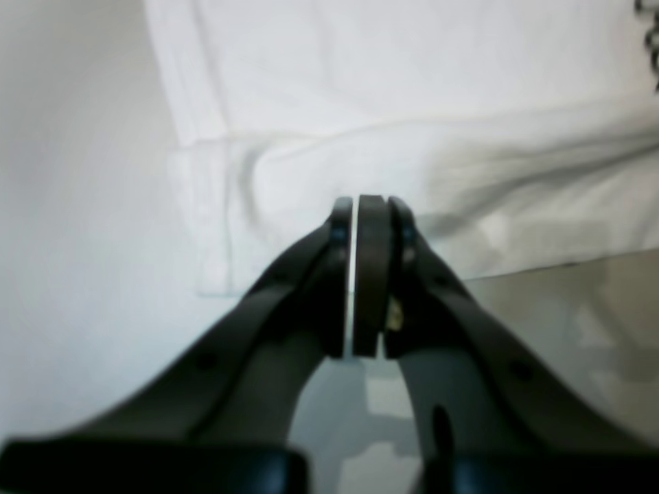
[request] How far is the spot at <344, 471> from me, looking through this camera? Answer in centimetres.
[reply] Estimated at 19.7 cm.
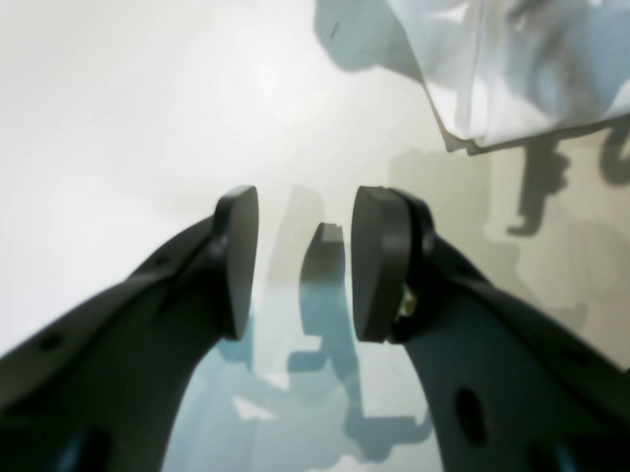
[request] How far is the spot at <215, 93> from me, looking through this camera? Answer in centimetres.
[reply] Estimated at 13.8 cm.
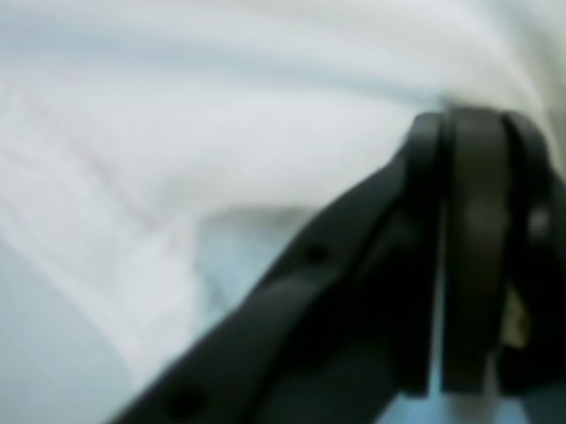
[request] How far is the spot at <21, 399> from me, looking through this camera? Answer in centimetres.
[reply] Estimated at 14.8 cm.
